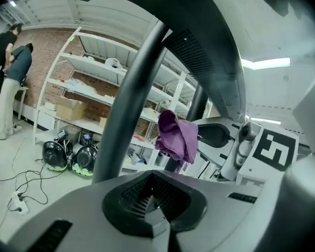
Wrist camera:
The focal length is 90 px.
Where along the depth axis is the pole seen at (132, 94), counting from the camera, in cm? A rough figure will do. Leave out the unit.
12

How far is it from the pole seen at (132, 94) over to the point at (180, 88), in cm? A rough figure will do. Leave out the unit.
146

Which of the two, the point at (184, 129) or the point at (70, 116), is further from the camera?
point at (70, 116)

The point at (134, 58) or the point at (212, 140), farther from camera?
point at (212, 140)

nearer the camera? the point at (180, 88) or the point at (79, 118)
point at (79, 118)

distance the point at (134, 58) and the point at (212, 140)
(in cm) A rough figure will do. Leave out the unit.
21

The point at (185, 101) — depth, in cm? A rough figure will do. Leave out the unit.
219

